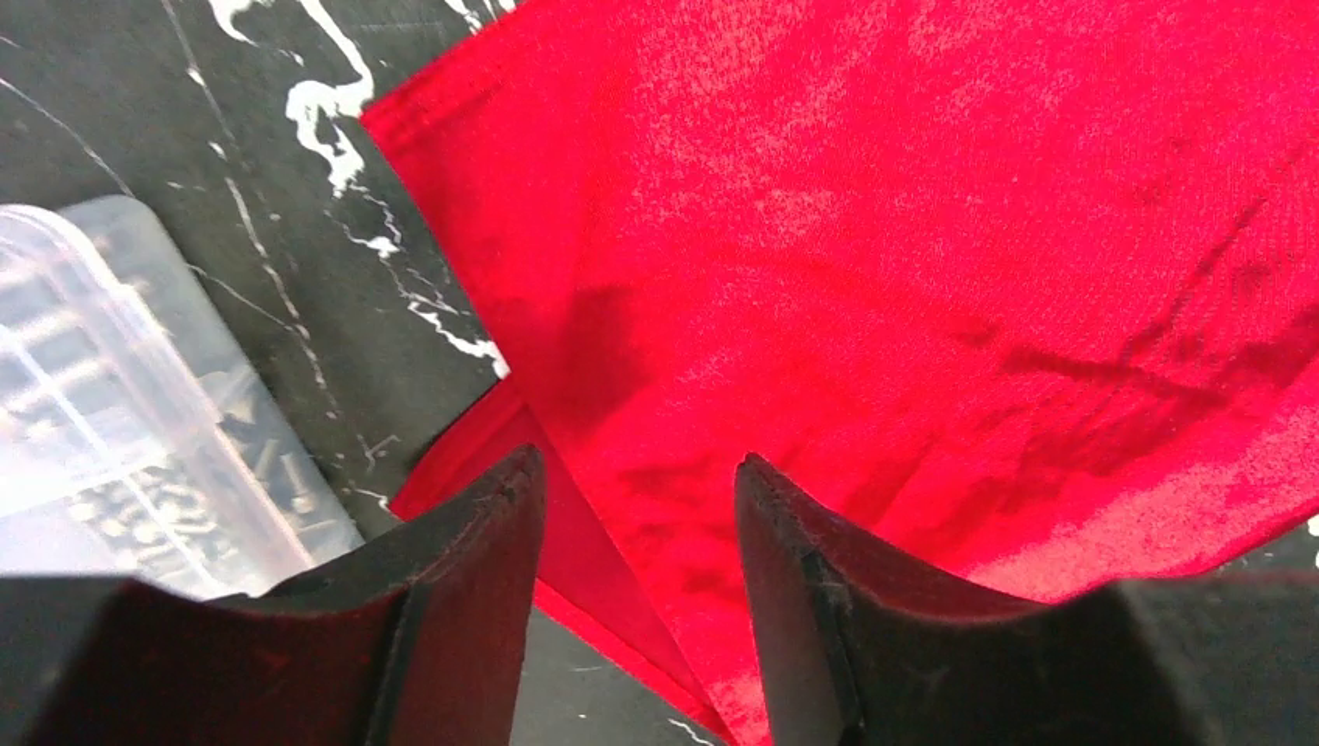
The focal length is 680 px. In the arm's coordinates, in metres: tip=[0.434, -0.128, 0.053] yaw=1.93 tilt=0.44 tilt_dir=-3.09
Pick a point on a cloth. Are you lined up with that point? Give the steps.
Cloth: at (885, 241)
Spot straight below the gripper: (619, 385)
Offset right in the image ≈ 0.069 m
Offset up in the image ≈ 0.037 m
Image right, in the arm's axes = (cos(yaw), sin(yaw)) = (cos(1.93), sin(1.93)) = (-0.352, 0.936)
Image up, in the arm's axes = (-sin(yaw), cos(yaw)) = (-0.936, -0.352)
Move = offset right × image right + offset up × image up = 0.069 × (-0.352, 0.936) + 0.037 × (-0.936, -0.352) = (-0.059, 0.052) m
Goal = tip + move = (0.434, -0.128) + (-0.059, 0.052) = (0.375, -0.076) m
Distance to move = √((-0.059)² + 0.052²) = 0.079 m
Lined up (within 0.02 m)? 0.079 ≥ 0.02, so no
